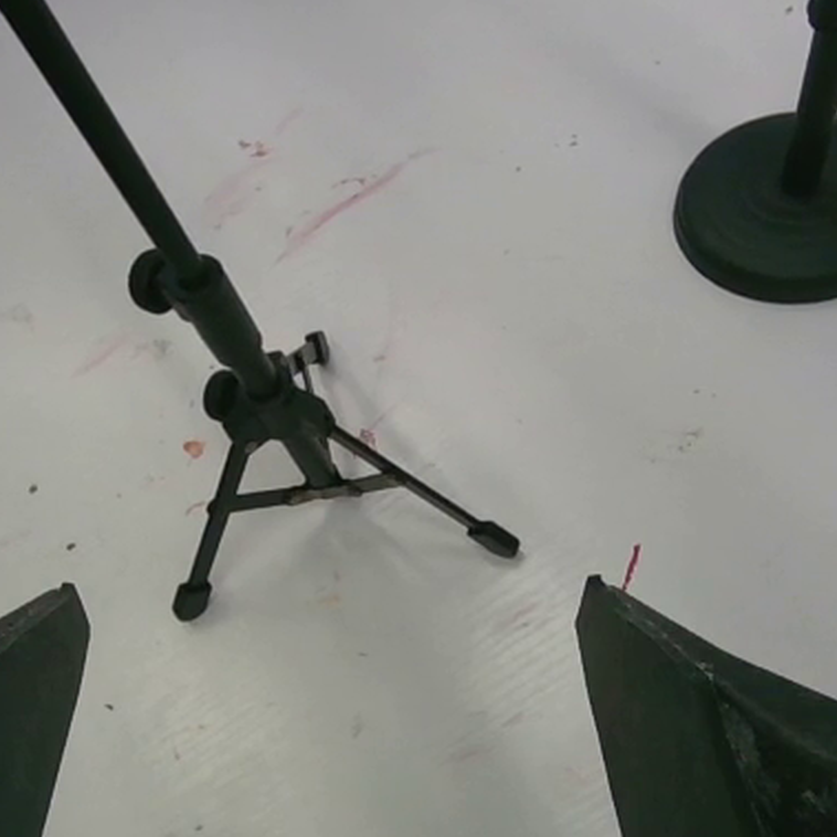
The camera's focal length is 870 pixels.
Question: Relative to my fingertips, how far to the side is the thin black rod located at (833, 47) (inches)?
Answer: Right: 7.6 in

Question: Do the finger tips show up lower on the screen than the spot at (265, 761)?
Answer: No

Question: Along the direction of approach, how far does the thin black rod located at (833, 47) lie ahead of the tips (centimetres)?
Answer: 27.0 cm

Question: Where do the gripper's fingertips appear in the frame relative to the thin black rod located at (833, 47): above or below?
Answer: Below

